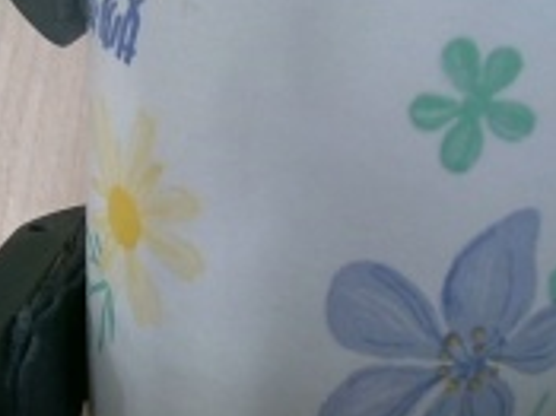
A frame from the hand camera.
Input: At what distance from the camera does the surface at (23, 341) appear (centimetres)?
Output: approx. 6.1 cm
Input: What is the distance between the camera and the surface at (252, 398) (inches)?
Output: approx. 2.0 in
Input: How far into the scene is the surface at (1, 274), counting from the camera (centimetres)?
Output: approx. 6.9 cm
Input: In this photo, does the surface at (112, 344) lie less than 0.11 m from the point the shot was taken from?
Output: yes
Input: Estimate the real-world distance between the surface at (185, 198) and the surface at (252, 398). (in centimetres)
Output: approx. 1.6 cm
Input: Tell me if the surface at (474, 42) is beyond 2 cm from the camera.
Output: yes
